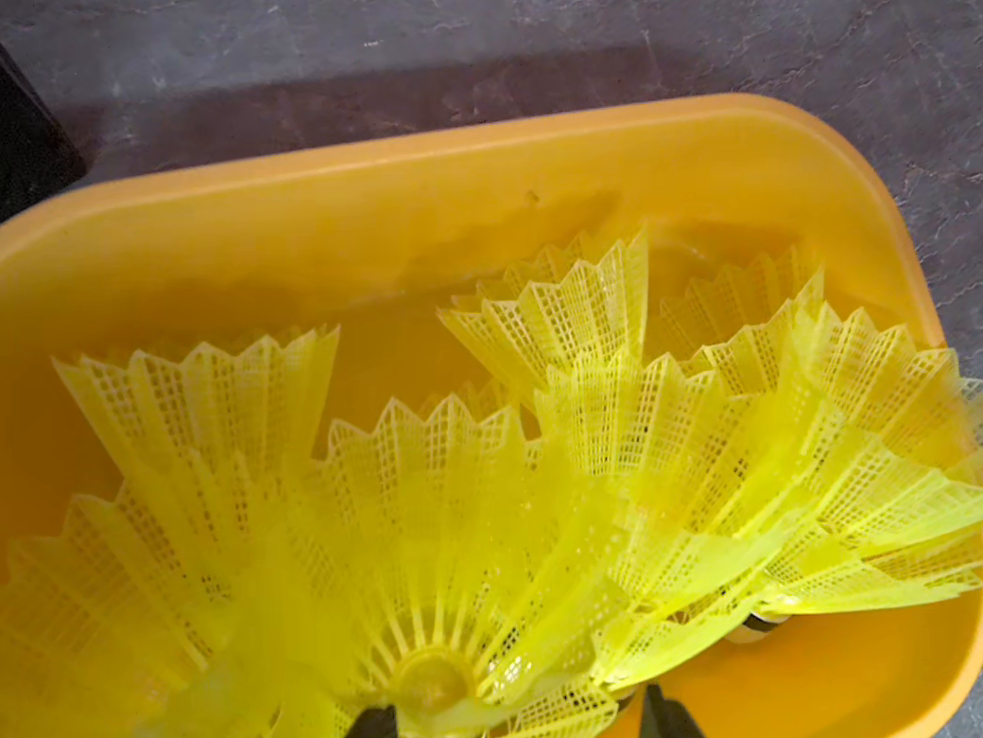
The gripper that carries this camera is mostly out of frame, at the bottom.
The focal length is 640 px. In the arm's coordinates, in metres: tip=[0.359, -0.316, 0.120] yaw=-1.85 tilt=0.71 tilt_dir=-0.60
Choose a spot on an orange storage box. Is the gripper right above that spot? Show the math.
Orange storage box: at (259, 245)
Where the gripper would land: (492, 699)
Offset right in the picture ≈ -0.050 m
Offset up in the picture ≈ 0.091 m
Picture right, in the arm's axes = (cos(yaw), sin(yaw)) = (cos(-1.85), sin(-1.85)) = (-0.276, -0.961)
Picture up, in the arm's axes = (-sin(yaw), cos(yaw)) = (0.961, -0.276)
Move = offset right × picture right + offset up × picture up = -0.050 × (-0.276, -0.961) + 0.091 × (0.961, -0.276) = (0.101, 0.023) m
Goal = tip + move = (0.359, -0.316) + (0.101, 0.023) = (0.460, -0.293) m
Length of the move = √(0.101² + 0.023²) = 0.104 m
Lined up (within 0.02 m)? 0.104 ≥ 0.02, so no
